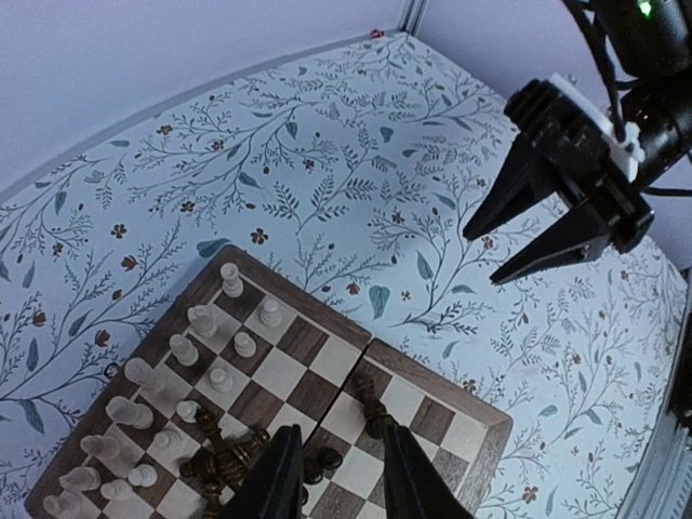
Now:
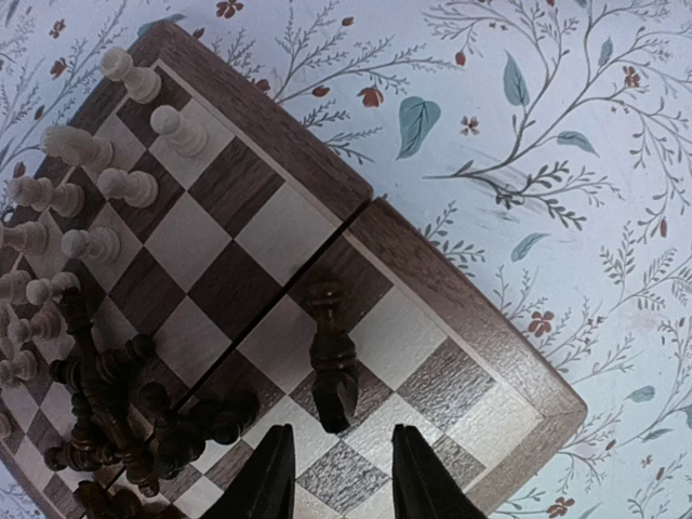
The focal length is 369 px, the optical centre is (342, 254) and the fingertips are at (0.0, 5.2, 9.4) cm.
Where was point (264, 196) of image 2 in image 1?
[320, 344]
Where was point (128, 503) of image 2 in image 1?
out of view
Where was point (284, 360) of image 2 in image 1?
[348, 426]
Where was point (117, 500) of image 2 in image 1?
out of view
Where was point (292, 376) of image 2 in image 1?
[354, 433]
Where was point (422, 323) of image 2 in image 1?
[411, 391]
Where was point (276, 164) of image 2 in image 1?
[323, 328]
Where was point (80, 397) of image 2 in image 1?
[218, 478]
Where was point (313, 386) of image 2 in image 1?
[367, 432]
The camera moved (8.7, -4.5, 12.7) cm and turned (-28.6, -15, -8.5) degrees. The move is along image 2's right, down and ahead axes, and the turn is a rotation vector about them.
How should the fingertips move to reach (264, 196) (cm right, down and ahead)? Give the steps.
Match in image 1: (320, 344)
Lens distortion: small
With the camera's turn undone = (320, 344) rotated by (28.6, 15, 8.5) degrees = (420, 159)
Shift in x = 420 - 264 = 156 px
Pixels from centre = 420 - 342 = 78 px
Depth = (focal length * move right - pixels from centre * move ahead) / shift = (369 * 8.7 - 78 * 12.7) / 156 = (3210.3 - 990.6) / 156 = 2219.7 / 156 = 14.2 cm
Right of the camera = (x - centre x) * depth / focal length = (264 - 342) * 14.2 / 369 = -3.0 cm
Down from the camera = (y - centre y) * depth / focal length = (196 - 254) * 14.2 / 369 = -2.2 cm
From the fingertips = (right, down, depth) - fingertips = (-3.0, -2.2, 14.2) - (0.0, 5.2, 9.4) = (-3.0, -7.4, 4.8) cm
Is that point where the fingertips would close? no
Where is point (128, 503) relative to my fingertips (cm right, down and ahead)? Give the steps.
Match in image 1: out of view, so can't triangulate
Estimated depth ≈ 13.6 cm
Right of the camera ≈ -10.9 cm
Down from the camera ≈ 12.7 cm
From the fingertips = (right, down, depth) - fingertips = (-10.9, 12.7, 13.6) - (0.0, 5.2, 9.4) = (-10.9, 7.5, 4.2) cm
Is that point where the fingertips would close? no
